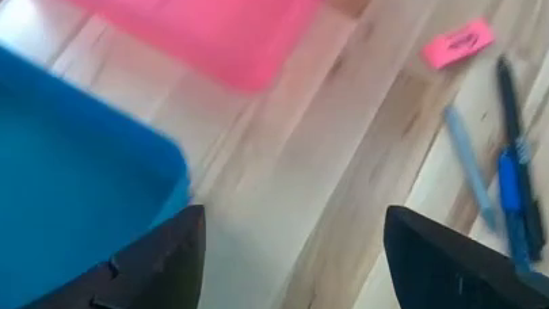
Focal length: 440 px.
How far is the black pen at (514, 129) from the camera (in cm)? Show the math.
Real size ≈ 14.0 cm
Edges: (500, 59), (540, 258)
Size in the image = √((540 - 500)² + (258 - 59)²) = 203 px
Distance from the camera = focal length · real size / size in the image = 440 · 14.0 / 203 = 30.3 cm
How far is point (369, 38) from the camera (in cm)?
32.6
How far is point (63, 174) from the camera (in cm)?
29.7
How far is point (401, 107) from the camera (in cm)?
30.9
